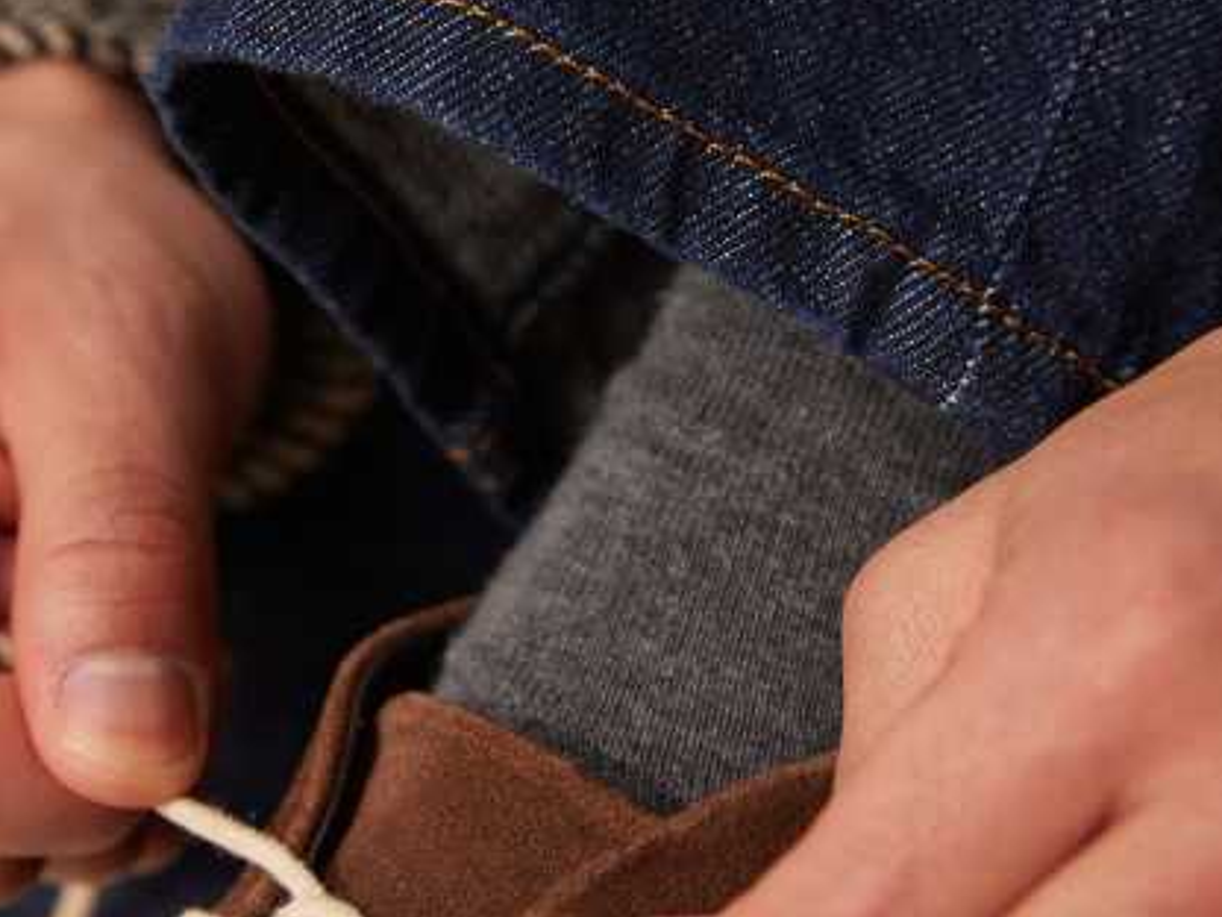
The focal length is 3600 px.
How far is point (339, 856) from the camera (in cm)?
36.0
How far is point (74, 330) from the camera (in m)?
0.409
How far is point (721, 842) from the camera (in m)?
0.336
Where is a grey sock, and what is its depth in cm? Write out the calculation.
Pixel: (703, 554)
Endpoints: (562, 753), (844, 360)
Size in the image = √((844 − 562)² + (753 − 360)²) = 484 px
True size ≈ 5.0 cm
Depth = focal length × true size ÷ size in the image = 3600 × 5.0 ÷ 484 = 37.2 cm
